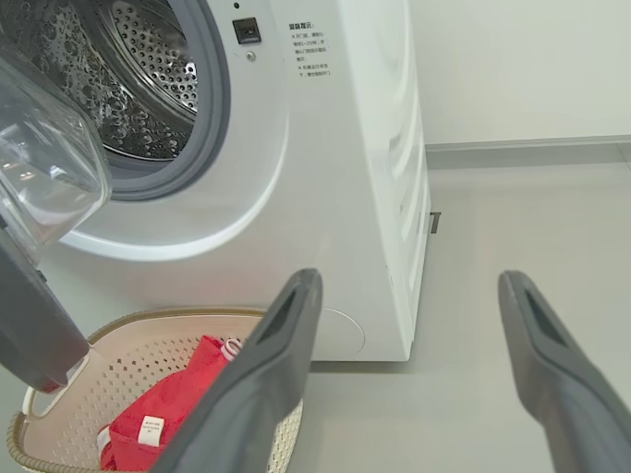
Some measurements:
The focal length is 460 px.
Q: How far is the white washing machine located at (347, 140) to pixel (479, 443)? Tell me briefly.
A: That's roughly 39.6 cm.
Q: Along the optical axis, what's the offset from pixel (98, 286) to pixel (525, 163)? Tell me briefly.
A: Just about 46.3 cm.
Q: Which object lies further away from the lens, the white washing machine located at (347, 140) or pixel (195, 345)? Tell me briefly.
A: Pixel (195, 345) is the more distant one.
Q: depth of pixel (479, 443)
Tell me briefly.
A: Pixel (479, 443) sits about 52.5 cm away.
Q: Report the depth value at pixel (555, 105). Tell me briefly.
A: About 97.5 cm.
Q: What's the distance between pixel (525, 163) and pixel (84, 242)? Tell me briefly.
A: The distance is about 98.4 cm.
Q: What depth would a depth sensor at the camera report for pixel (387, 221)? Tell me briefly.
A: Looks like 54.3 cm.
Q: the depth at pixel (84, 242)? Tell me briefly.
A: Somewhere near 61.9 cm.
